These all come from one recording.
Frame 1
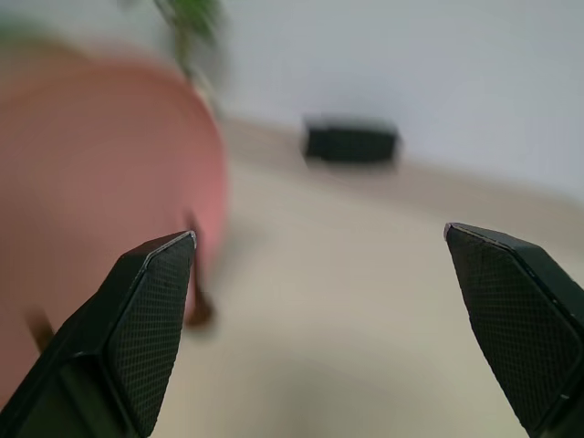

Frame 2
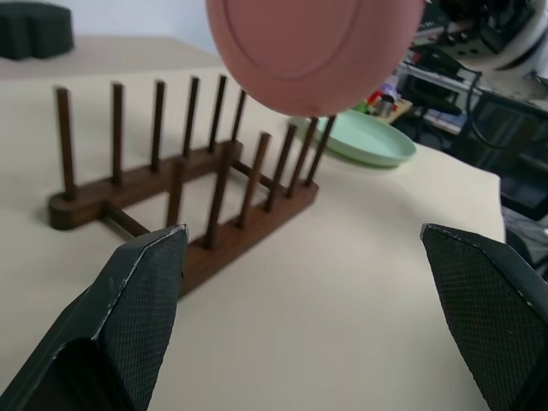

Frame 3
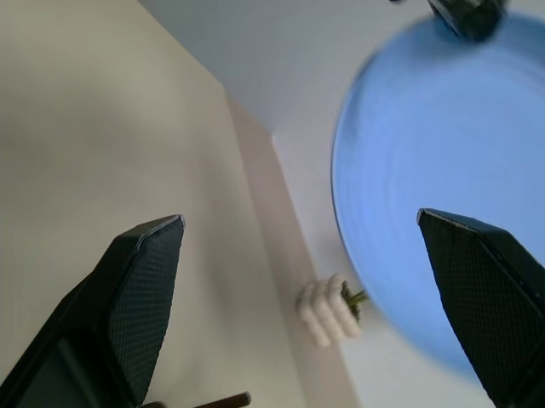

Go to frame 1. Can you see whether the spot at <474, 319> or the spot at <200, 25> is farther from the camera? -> spot at <200, 25>
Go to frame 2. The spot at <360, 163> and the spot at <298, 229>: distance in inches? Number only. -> 8.8
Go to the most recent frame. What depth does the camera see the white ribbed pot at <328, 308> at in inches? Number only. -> 21.1
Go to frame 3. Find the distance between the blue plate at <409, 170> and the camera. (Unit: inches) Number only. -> 7.6
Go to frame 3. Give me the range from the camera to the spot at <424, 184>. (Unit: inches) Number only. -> 7.6
